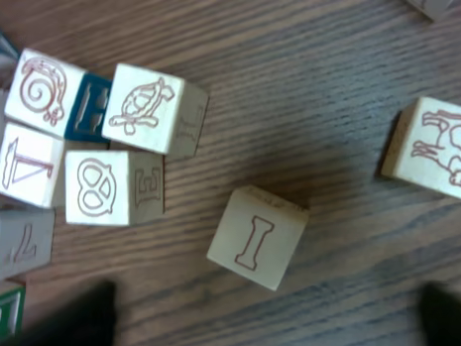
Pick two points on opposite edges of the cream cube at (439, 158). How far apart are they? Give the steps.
True span ≈ 3.0 cm
Endpoints: (430, 188), (456, 105)
Apparent span = √((456 − 430)² + (188 − 105)²) = 87 px
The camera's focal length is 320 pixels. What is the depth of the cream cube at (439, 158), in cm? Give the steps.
Depth = focal length × true span ÷ apparent span = 320 × 3.0 ÷ 87 = 11.0 cm
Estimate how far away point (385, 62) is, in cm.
14.1
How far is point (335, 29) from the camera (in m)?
0.14
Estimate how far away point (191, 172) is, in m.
0.16
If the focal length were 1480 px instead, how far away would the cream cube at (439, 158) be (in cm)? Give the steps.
Depth = focal length × true span ÷ apparent span = 1480 × 3.0 ÷ 87 = 51.0 cm
